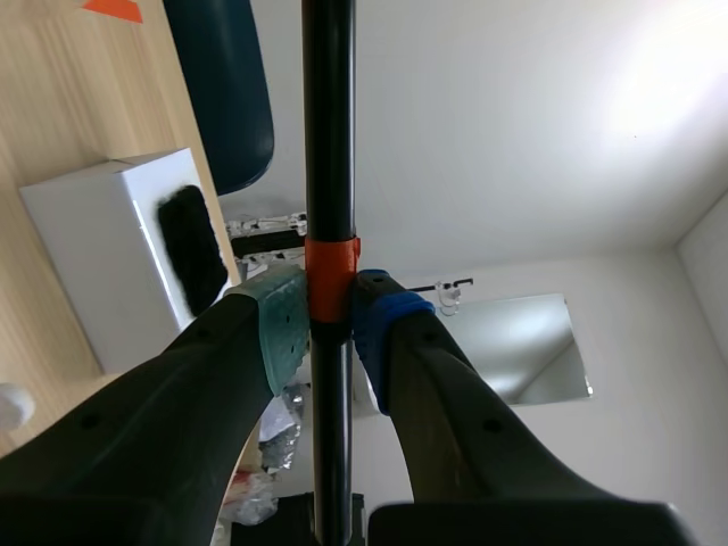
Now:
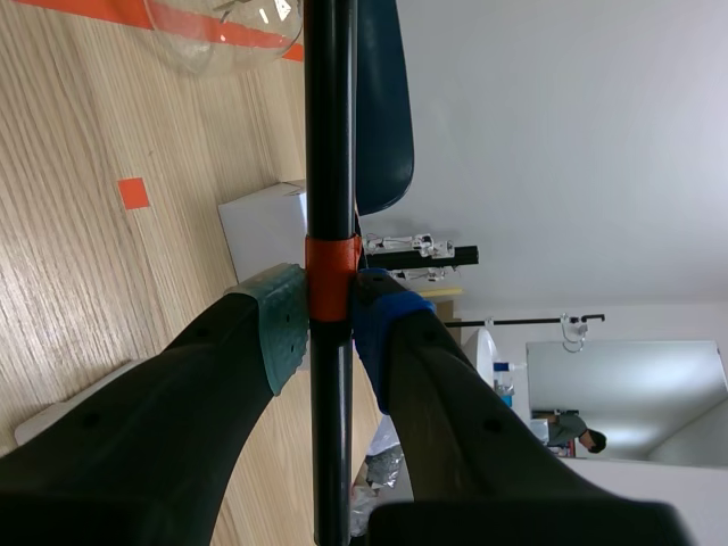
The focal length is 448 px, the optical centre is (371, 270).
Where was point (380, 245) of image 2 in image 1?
[255, 226]
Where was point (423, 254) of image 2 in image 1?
[301, 232]
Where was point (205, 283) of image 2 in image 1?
[7, 279]
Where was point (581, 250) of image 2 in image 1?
[450, 220]
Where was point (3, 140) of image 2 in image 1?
out of view
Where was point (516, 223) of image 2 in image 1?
[389, 197]
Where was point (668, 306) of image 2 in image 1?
[525, 265]
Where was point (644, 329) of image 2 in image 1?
[507, 288]
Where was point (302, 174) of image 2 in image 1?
[139, 150]
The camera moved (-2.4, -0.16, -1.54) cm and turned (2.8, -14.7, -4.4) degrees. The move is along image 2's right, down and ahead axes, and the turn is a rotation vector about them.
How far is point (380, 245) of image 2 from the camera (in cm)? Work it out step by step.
In image 1: (255, 226)
Lens distortion: small
With the camera's turn undone = (255, 226) rotated by (-2.8, 14.7, 4.4) degrees = (375, 245)
Parallax in x = 375 - 380 = -5 px, too small to triangulate
Depth ≈ 208.7 cm
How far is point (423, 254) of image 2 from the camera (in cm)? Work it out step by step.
In image 1: (301, 232)
Lens distortion: small
With the camera's turn undone = (301, 232) rotated by (-2.8, 14.7, 4.4) degrees = (419, 253)
Parallax in x = 419 - 423 = -4 px, too small to triangulate
Depth ≈ 200.6 cm
